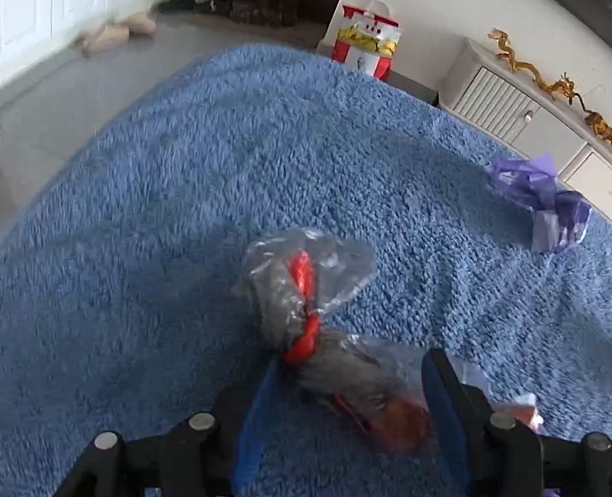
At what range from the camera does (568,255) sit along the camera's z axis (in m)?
0.226

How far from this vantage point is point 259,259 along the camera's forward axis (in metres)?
0.132

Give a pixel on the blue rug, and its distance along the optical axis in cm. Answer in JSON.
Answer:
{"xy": [136, 237], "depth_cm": 14.4}

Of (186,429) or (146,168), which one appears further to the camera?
(146,168)

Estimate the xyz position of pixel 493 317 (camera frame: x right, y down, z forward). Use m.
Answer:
(0.103, 0.038, 0.166)

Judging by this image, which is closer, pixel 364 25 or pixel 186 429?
pixel 186 429

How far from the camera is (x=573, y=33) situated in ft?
2.986

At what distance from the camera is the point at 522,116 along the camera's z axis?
1.083 meters

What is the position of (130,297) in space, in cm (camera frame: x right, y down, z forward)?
(-7.4, 1.9, 12.8)

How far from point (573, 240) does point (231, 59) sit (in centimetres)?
32.1

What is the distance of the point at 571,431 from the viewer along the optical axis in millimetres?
129

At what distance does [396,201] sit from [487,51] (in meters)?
1.397

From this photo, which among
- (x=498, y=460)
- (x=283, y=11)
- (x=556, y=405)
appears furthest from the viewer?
(x=283, y=11)

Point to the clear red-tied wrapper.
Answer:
(302,292)

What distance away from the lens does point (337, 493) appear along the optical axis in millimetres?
100

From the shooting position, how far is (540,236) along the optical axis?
0.670 ft

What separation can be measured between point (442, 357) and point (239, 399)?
0.065 meters

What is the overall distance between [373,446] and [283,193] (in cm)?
13.1

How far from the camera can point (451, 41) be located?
3.971 feet
